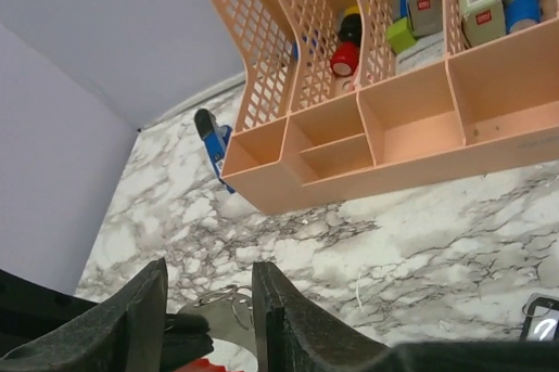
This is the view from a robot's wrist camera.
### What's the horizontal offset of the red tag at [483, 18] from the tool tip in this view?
I need to move sideways to line up with the red tag at [483, 18], and the move is 25.9 cm right.

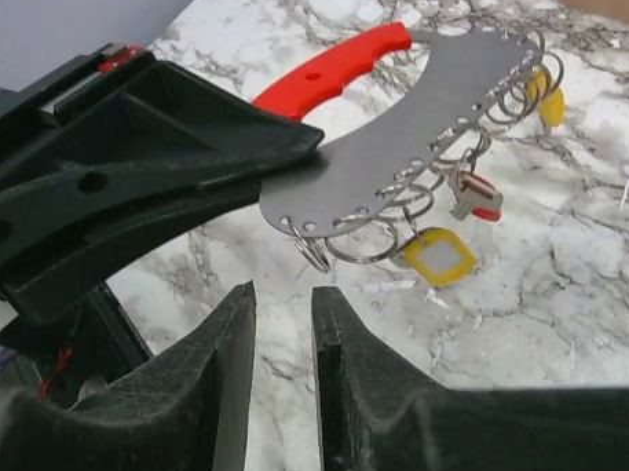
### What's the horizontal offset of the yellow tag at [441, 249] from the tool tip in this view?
I need to move sideways to line up with the yellow tag at [441, 249], and the move is 5.9 cm right.

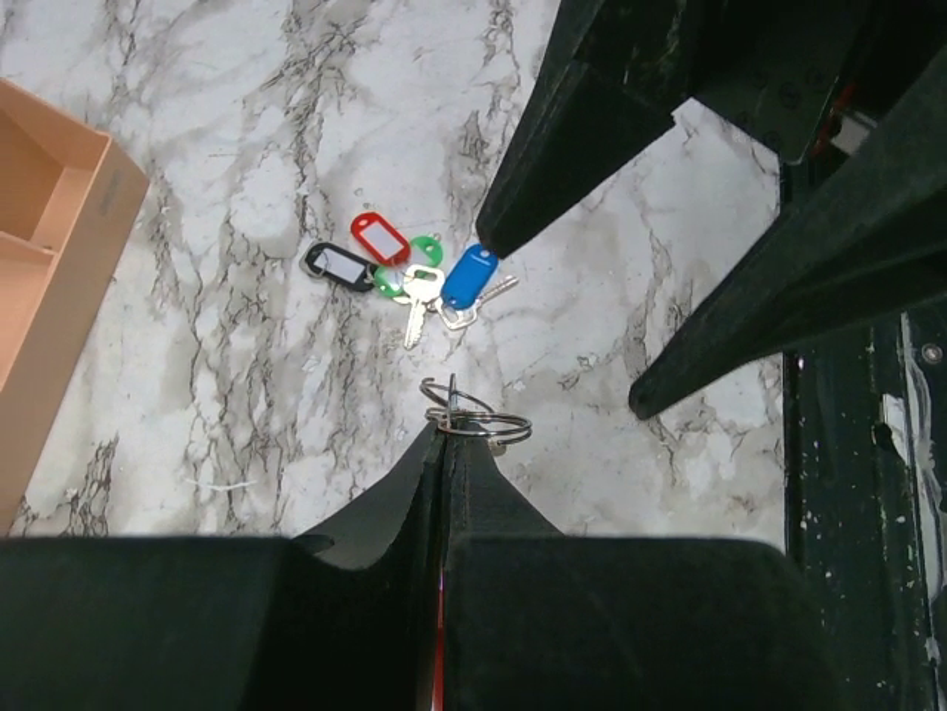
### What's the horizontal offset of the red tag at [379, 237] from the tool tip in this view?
I need to move sideways to line up with the red tag at [379, 237], and the move is 5.3 cm left.

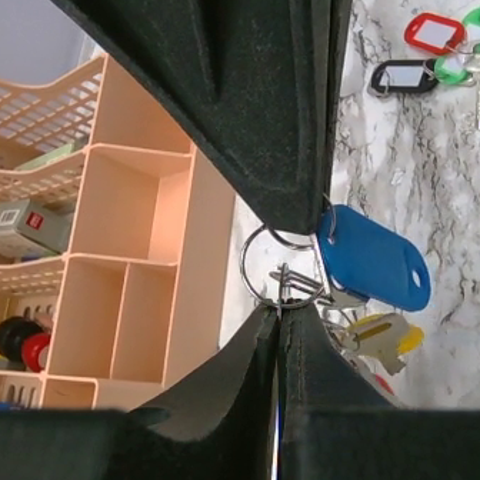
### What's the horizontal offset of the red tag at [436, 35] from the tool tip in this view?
I need to move sideways to line up with the red tag at [436, 35], and the move is 8.3 cm right.

